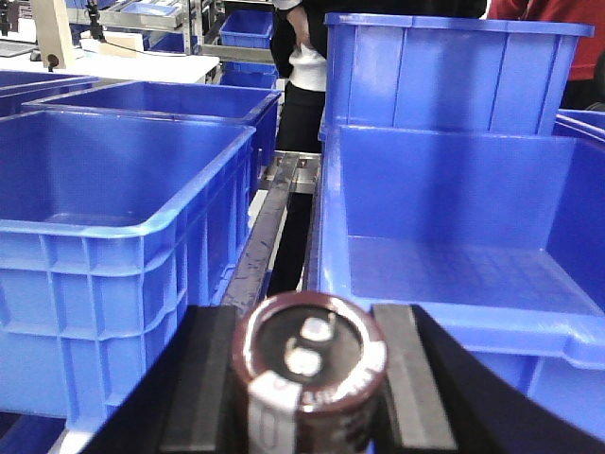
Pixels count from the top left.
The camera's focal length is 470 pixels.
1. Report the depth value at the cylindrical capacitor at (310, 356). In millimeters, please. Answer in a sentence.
The distance between the lens and the cylindrical capacitor at (310, 356) is 86mm.
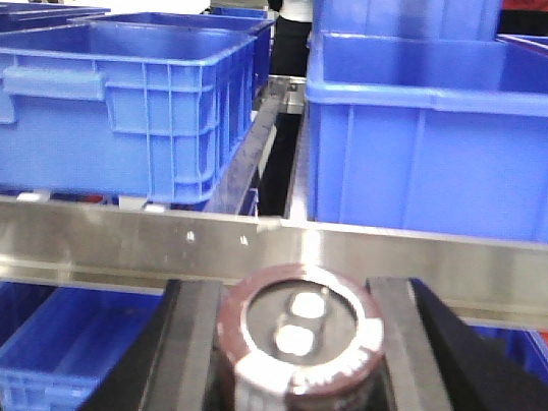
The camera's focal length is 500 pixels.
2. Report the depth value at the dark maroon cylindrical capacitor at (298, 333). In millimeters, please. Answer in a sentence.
The distance between the lens and the dark maroon cylindrical capacitor at (298, 333) is 89mm.
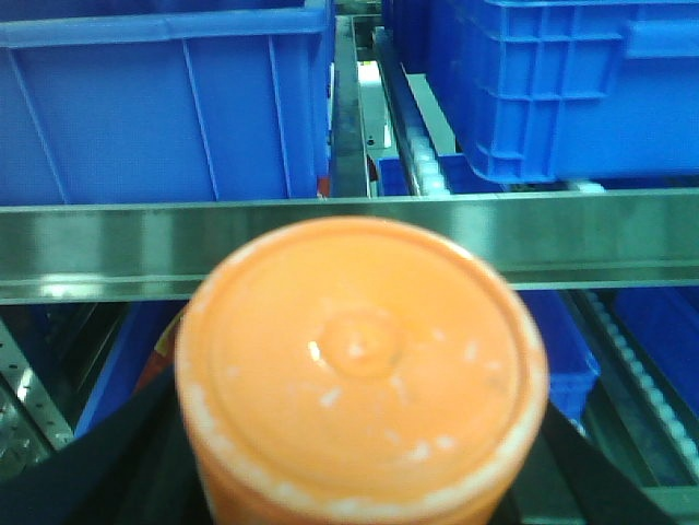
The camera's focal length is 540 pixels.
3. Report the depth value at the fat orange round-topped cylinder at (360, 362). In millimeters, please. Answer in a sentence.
The distance between the lens and the fat orange round-topped cylinder at (360, 362) is 81mm.
